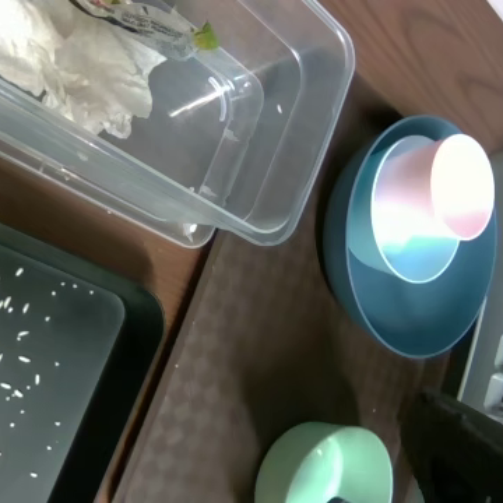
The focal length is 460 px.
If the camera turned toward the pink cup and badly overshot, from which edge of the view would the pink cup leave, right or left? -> Left
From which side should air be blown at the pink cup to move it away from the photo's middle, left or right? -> Left
